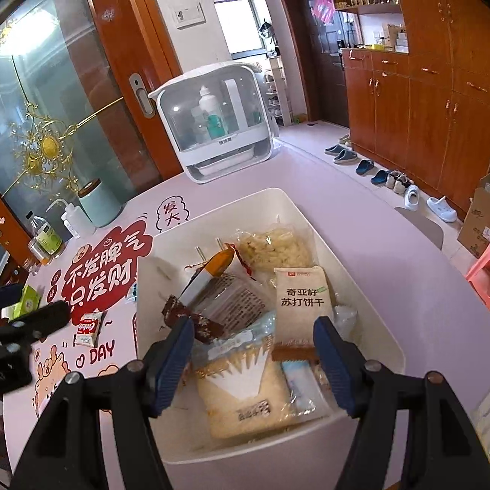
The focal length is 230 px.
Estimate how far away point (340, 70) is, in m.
1.867
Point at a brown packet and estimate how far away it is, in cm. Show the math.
Position in the image: (301, 288)
Endpoints: (276, 312), (333, 315)
Span in pixels = sqrt((333 - 276)^2 + (315 - 312)^2) = 57 px
Actual span: about 5.8 cm
Distance = focal length * actual span / span in pixels = 230 * 5.8 / 57 = 23.4 cm
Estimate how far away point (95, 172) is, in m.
0.608
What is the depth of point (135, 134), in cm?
58.3
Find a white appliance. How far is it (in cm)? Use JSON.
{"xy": [219, 126], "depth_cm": 51.2}
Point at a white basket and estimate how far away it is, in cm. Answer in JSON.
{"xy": [182, 436], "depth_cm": 19.5}
